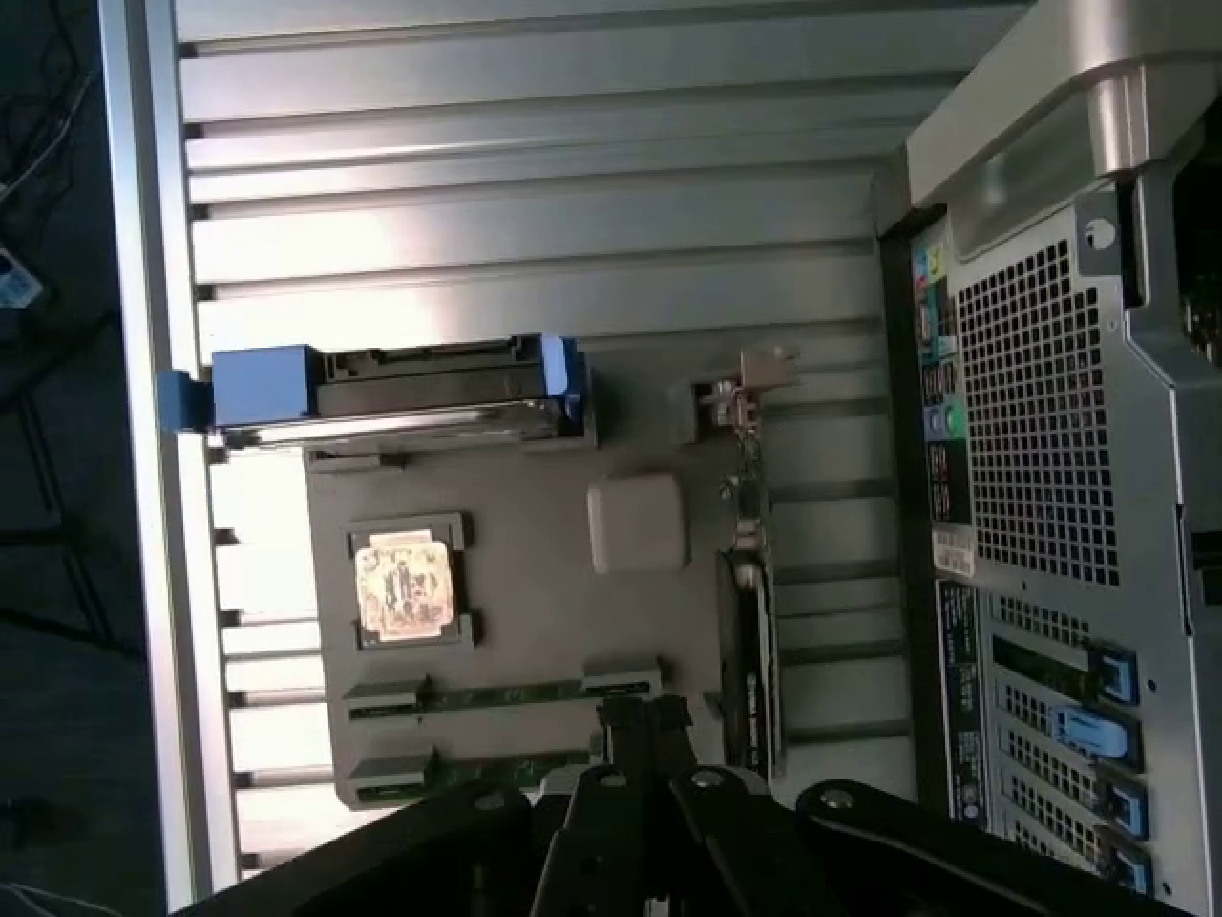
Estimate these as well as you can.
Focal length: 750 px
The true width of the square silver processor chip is 43mm.
